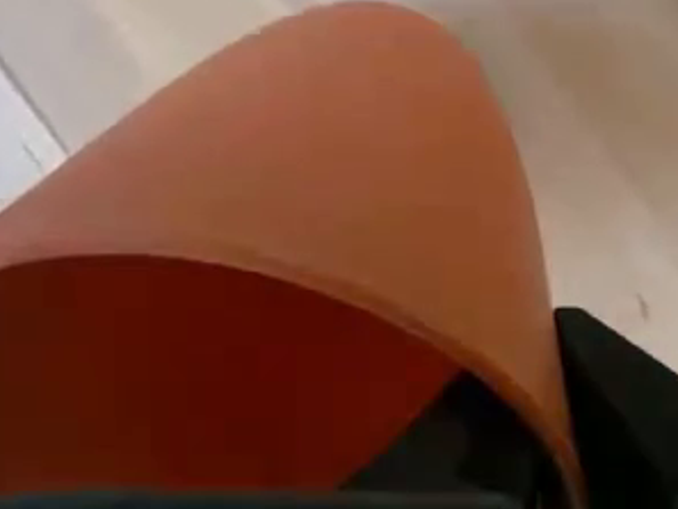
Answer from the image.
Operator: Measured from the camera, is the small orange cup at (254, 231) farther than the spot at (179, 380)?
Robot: No
